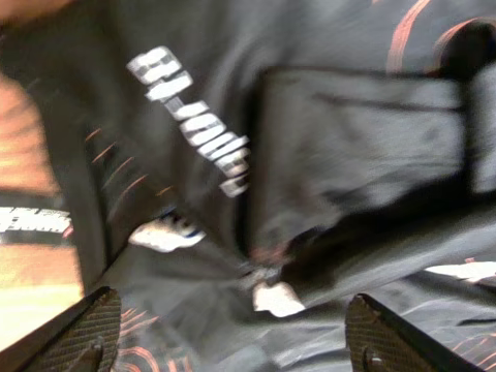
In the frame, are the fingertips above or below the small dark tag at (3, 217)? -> The fingertips appear below the small dark tag at (3, 217) in the frame.
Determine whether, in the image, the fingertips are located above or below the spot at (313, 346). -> In the image, the fingertips are above the spot at (313, 346).
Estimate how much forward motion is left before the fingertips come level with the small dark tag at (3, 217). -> Close to 5.0 centimeters.
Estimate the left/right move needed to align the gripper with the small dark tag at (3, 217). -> About 9.8 centimeters left, I think.
